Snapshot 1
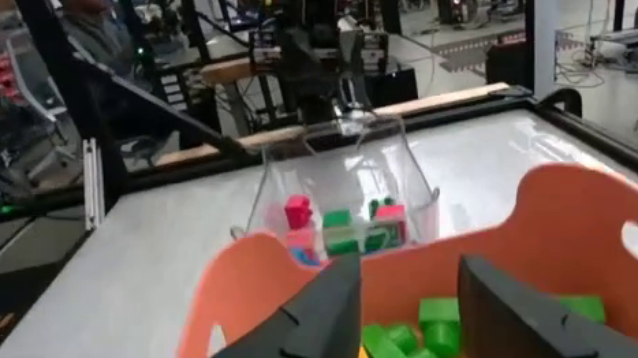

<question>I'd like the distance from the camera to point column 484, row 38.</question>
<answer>404.2 centimeters.</answer>
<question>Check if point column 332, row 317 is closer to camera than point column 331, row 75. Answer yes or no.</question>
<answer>Yes.</answer>
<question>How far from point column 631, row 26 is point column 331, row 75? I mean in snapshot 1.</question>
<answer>462.9 centimeters.</answer>
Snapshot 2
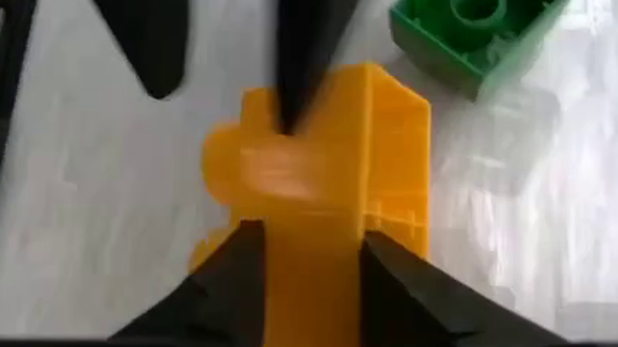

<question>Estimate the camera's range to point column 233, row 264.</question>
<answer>7.8 centimeters.</answer>
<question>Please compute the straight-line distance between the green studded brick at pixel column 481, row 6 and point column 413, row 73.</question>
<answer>2.4 centimeters.</answer>
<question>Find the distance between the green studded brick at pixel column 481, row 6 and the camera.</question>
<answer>11.6 centimeters.</answer>
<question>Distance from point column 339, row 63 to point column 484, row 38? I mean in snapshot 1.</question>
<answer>395.7 centimeters.</answer>
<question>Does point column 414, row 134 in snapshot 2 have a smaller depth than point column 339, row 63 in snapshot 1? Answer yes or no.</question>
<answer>Yes.</answer>
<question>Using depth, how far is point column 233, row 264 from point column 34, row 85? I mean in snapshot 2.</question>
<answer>12.5 centimeters.</answer>
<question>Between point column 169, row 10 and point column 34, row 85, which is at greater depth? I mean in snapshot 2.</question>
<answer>Point column 34, row 85.</answer>
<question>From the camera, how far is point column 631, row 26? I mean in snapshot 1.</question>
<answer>391.2 centimeters.</answer>
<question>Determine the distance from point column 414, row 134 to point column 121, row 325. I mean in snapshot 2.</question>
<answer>10.1 centimeters.</answer>
